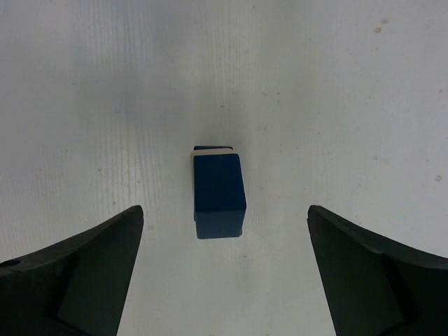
the dark blue block near (220, 197) grip opening:
32 millimetres
true length of the dark blue block near (220, 197):
58 millimetres
lens-to-dark blue block near (220, 197) distance:
175 millimetres
